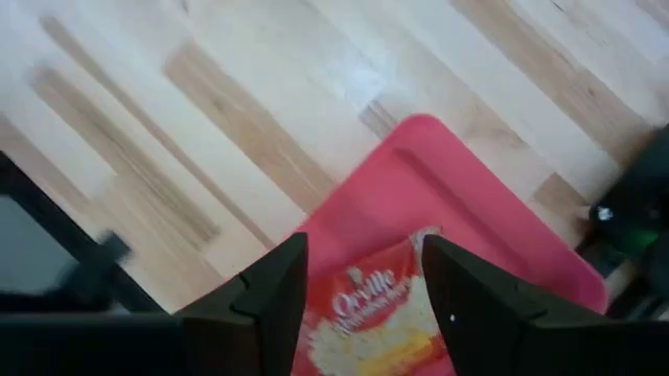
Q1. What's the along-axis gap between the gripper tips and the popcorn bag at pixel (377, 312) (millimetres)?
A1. 112

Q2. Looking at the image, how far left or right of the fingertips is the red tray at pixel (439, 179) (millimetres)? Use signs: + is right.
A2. 77

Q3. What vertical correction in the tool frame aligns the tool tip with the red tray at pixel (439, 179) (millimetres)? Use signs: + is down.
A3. 37

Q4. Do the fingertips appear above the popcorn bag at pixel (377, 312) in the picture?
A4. yes

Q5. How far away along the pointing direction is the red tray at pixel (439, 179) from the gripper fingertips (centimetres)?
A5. 17.8

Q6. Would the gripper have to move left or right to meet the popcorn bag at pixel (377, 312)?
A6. right

